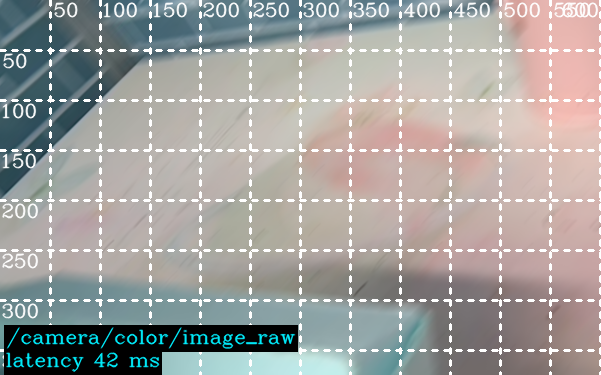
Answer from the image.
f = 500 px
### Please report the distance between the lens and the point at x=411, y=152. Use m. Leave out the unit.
0.387

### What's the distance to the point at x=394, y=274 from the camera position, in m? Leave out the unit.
0.309

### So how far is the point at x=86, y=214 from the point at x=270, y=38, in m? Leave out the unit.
0.282

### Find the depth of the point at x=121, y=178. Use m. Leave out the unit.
0.590

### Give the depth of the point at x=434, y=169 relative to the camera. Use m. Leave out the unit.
0.359

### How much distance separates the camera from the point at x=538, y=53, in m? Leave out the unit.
0.303

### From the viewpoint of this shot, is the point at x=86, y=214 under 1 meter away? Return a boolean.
true

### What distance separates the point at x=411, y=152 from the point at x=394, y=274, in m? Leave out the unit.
0.112

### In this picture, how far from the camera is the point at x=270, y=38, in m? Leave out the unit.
0.690

